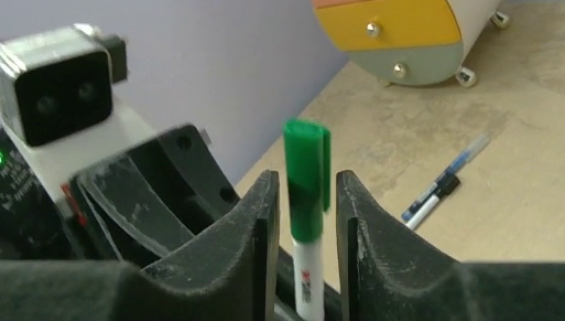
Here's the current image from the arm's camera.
Q1. From where this photo was taken, how far away is the green cap located at [306, 167]?
A1. Approximately 5.4 inches.

Q2. Which has the larger depth value, the point at [558, 210] or the point at [318, 74]?
A2. The point at [318, 74].

Q3. How far from the green cap located at [306, 167] is the point at [318, 74]?
A3. Approximately 31.8 inches.

Q4. Compared with the point at [8, 99], is the point at [29, 256] closer to the camera? True or false?
A4. False.

Q5. Depth reading at the point at [22, 55]?
A5. Approximately 7.7 inches.

Q6. Estimate, in the real 3D scene, the distance from the point at [22, 55] to the point at [8, 99].
A6. Approximately 0.8 inches.

Q7. Next: the point at [118, 276] or the point at [80, 193], which is closer to the camera?
A7. The point at [118, 276].

